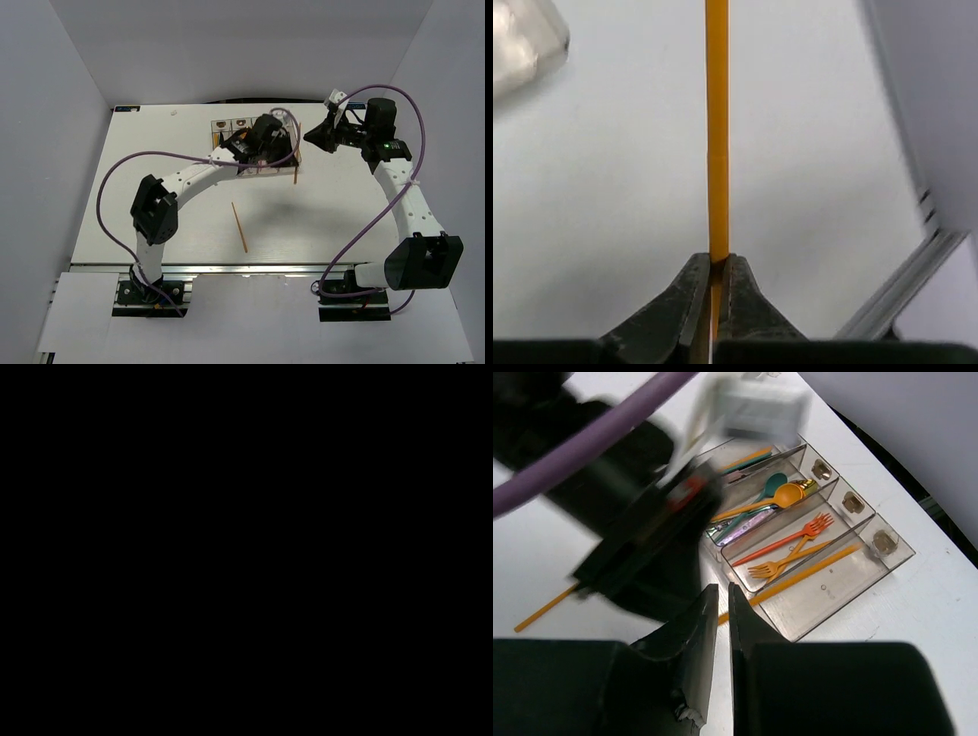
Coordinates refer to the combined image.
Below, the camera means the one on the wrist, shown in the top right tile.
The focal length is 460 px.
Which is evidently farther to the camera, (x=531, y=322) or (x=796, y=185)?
(x=796, y=185)

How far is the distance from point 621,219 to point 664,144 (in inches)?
2.53

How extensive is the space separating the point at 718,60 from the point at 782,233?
0.325 metres

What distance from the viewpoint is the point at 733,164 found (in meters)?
0.384

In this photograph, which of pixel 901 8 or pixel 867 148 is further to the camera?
pixel 901 8

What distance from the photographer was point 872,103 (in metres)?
0.490

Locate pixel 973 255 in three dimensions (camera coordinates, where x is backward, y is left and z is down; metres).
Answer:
(-0.622, -0.333, 0.103)

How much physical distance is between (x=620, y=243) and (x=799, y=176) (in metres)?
0.183

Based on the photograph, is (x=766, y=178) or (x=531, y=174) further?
(x=766, y=178)

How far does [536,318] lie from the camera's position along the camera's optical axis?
0.291 metres

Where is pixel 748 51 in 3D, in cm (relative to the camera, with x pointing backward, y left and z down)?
(-39.2, -1.1, -11.0)

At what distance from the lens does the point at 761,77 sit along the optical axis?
1.313ft

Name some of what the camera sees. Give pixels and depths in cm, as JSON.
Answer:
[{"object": "thin orange stick", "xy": [716, 106], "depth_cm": 11.1}]

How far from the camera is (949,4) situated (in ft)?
1.618

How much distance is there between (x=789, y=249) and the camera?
422 mm

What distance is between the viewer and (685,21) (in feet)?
1.167

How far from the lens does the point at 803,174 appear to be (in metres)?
0.432

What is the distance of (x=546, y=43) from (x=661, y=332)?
26.7 centimetres
